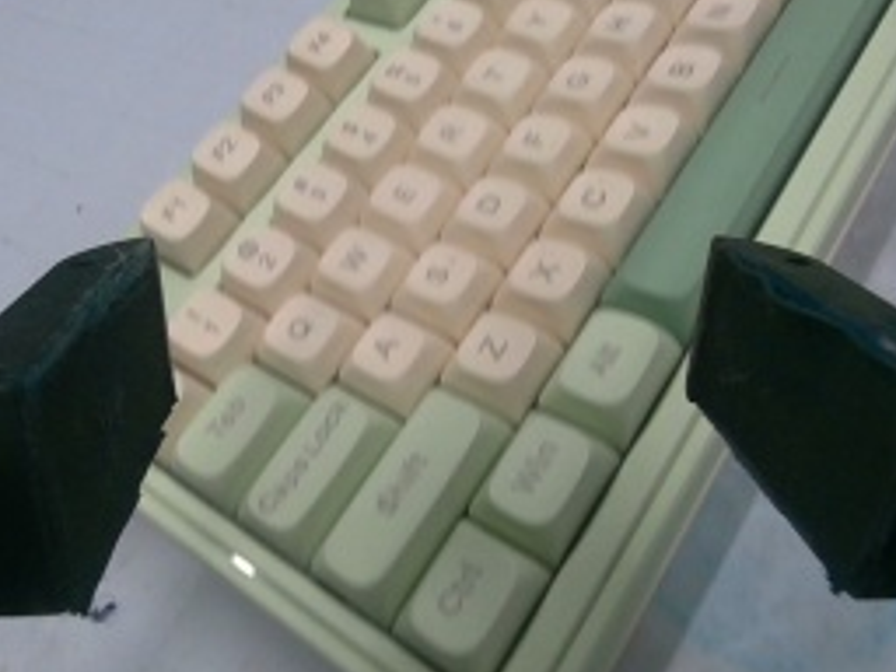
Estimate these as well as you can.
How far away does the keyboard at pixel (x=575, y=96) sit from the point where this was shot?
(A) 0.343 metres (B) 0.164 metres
B

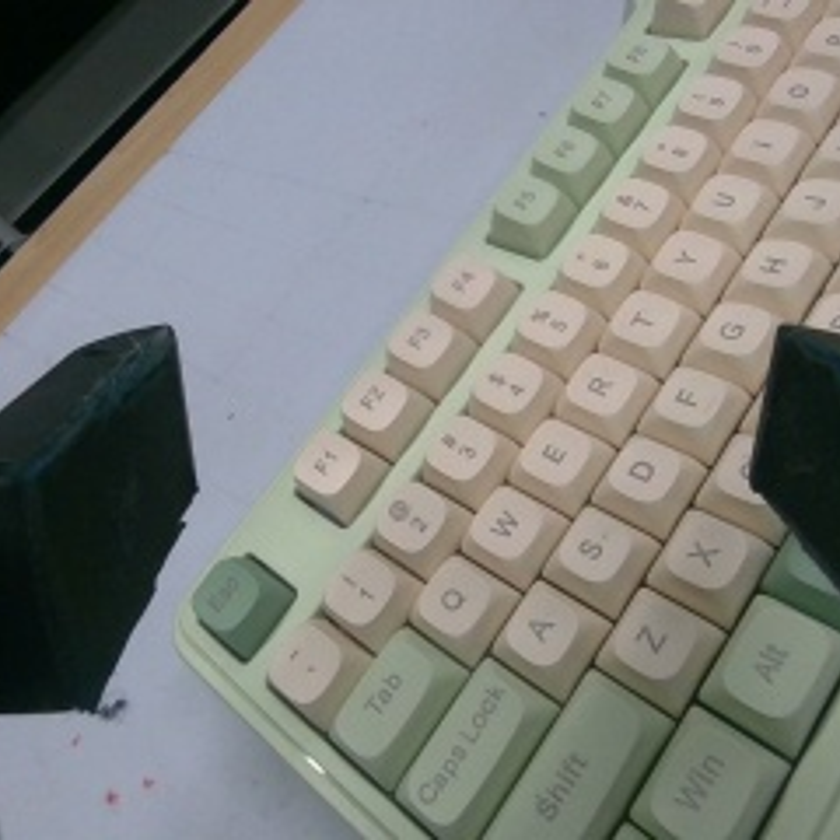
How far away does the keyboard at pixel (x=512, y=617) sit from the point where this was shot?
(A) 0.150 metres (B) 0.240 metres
A

